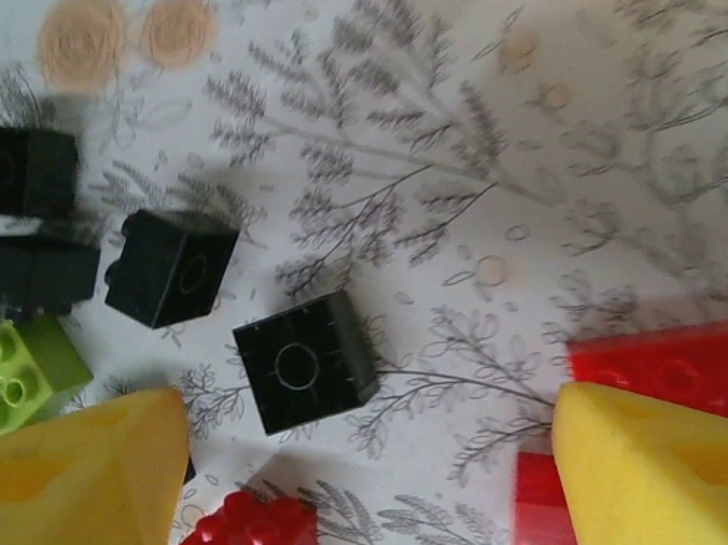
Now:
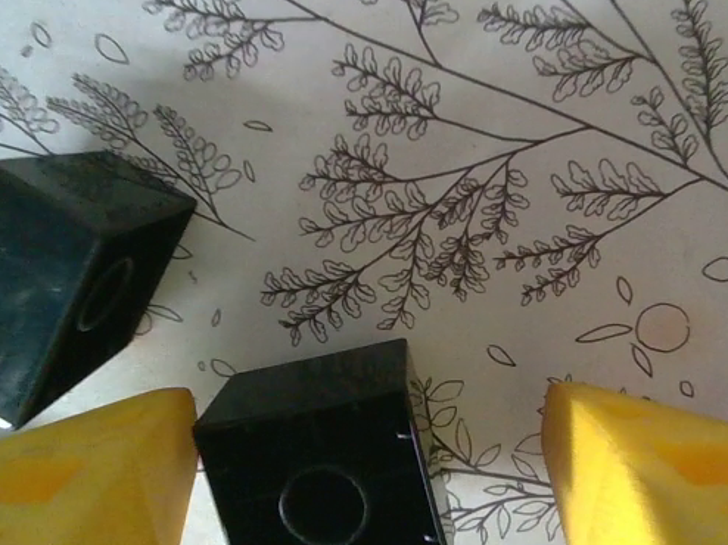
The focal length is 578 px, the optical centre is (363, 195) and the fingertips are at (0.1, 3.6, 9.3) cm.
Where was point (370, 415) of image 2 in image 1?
[314, 315]
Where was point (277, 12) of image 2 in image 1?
[271, 131]
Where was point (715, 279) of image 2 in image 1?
[513, 239]
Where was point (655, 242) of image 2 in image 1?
[476, 222]
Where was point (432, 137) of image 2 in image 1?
[352, 182]
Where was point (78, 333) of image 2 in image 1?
[181, 292]
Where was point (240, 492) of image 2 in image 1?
[256, 363]
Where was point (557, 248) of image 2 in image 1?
[425, 232]
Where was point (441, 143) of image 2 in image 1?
[356, 184]
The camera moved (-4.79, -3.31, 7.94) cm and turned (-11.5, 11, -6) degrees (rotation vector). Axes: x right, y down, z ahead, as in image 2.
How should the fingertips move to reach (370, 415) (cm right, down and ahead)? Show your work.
Match in image 1: (314, 315)
Lens distortion: small
Corrected for the turn = (314, 315) rotated by (11.5, -11, 6) degrees = (194, 188)
Shift in y = 188 − 415 = -227 px
Pixels from centre = 188 − 195 = -7 px
Depth = (focal length × move down − pixels from centre × move ahead) ÷ shift = (578 × (-3.31) − (-7) × 7.94) ÷ (-227) = (-1913.18 − (-55.58)) ÷ (-227) = -1857.6 ÷ (-227) = 8.2 cm
Right of the camera = (x − centre x) × depth ÷ focal length = (370 − 363) × 8.2 ÷ 578 = 0.1 cm
Down from the camera = (y − centre y) × depth ÷ focal length = (415 − 195) × 8.2 ÷ 578 = 3.1 cm
Offset = (right, down, depth) − fingertips = (0.1, 3.1, 8.2) − (0.1, 3.6, 9.3) = (0.0, -0.5, -1.1) cm
Between the fingers? yes
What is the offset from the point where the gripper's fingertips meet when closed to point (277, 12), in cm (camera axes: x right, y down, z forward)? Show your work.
Match in image 1: (271, 131)
Lens distortion: small
Corrected for the turn = (271, 131) rotated by (11.5, -11, 6) degrees = (159, -14)
Shift in x = 159 − 277 = -118 px
Pixels from centre = 159 − 363 = -204 px
Depth = (focal length × move right − pixels from centre × move ahead) ÷ shift = (578 × (-4.79) − (-204) × 7.94) ÷ (-118) = (-2768.62 − (-1619.76)) ÷ (-118) = -1148.86 ÷ (-118) = 9.7 cm
Right of the camera = (x − centre x) × depth ÷ focal length = (277 − 363) × 9.7 ÷ 578 = -1.4 cm
Down from the camera = (y − centre y) × depth ÷ focal length = (12 − 195) × 9.7 ÷ 578 = -3.1 cm
Offset = (right, down, depth) − fingertips = (-1.4, -3.1, 9.7) − (0.1, 3.6, 9.3) = (-1.5, -6.7, 0.4) cm
Between the fingers? no
